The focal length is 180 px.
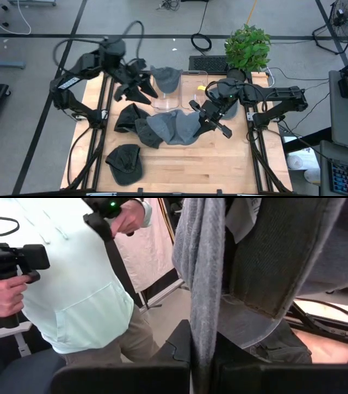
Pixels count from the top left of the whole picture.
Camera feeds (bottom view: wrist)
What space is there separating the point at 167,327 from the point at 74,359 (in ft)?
4.717

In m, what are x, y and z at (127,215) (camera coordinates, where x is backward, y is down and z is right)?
(-0.442, -0.206, -0.119)

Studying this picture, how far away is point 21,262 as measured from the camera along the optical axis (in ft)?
1.252

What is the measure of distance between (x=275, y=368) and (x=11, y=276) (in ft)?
1.604

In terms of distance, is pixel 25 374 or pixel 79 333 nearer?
pixel 79 333

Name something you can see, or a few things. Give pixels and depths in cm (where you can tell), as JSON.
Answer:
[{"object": "pale hoodie", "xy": [81, 290], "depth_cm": 56.7}, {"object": "brim", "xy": [245, 326]}]

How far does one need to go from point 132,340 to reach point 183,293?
6.051 ft

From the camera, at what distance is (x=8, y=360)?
4.236 ft

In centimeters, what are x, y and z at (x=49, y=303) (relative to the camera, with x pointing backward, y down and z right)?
(-53.1, 1.8, -38.2)

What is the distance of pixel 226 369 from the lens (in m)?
0.054

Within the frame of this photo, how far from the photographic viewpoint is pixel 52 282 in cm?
51.0

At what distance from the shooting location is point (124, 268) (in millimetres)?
2201

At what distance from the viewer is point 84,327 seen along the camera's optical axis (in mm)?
621

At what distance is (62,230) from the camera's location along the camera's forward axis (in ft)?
1.628

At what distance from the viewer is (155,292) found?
8.556ft

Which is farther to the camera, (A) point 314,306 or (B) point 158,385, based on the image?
(A) point 314,306

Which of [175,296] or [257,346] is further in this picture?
[175,296]

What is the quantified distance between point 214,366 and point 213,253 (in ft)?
0.137
